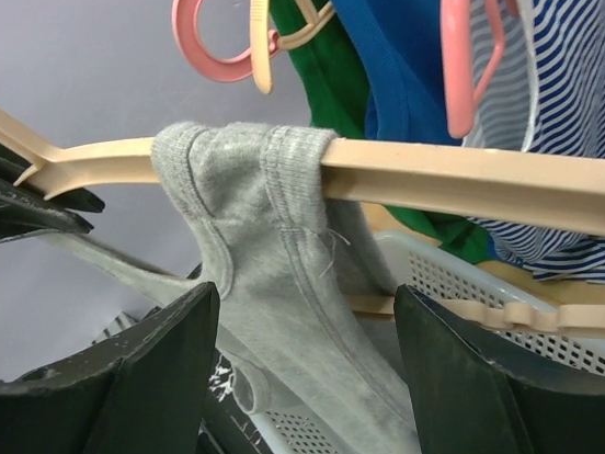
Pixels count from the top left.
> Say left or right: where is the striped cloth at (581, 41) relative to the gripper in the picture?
right
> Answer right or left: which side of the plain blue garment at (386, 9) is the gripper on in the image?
left
